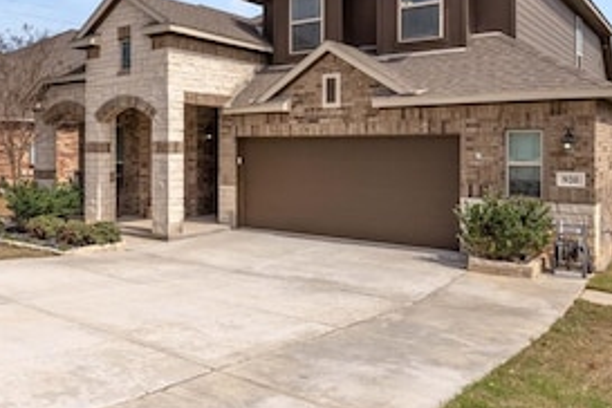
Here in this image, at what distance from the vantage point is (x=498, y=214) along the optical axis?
12.1m

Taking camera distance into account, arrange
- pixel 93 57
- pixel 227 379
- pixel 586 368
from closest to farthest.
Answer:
1. pixel 227 379
2. pixel 586 368
3. pixel 93 57

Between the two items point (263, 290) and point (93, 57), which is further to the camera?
point (93, 57)

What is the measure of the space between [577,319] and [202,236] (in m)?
8.26

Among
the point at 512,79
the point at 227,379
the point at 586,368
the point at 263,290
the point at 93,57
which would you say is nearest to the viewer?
the point at 227,379

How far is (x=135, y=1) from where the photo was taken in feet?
47.9

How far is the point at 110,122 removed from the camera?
15.6 metres

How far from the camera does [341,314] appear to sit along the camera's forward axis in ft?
28.7

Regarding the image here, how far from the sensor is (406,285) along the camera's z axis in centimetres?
1077

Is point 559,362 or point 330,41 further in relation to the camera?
point 330,41

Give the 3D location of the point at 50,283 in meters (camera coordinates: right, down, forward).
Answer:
(-4.19, 1.32, 9.53)

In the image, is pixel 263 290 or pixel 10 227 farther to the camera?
pixel 10 227

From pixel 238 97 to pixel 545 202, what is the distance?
24.5 ft

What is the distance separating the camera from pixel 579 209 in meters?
12.7

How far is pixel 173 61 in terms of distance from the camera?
14.3m

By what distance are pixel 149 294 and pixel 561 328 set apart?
552 centimetres

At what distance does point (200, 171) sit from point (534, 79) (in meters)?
9.15

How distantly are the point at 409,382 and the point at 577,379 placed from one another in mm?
1741

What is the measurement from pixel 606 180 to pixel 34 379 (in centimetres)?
1173

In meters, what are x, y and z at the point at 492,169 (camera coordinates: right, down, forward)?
(3.47, -0.75, 13.36)

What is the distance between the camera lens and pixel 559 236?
12742mm

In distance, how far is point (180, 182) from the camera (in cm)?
1486

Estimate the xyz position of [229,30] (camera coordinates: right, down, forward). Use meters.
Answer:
(-2.10, -4.69, 16.21)
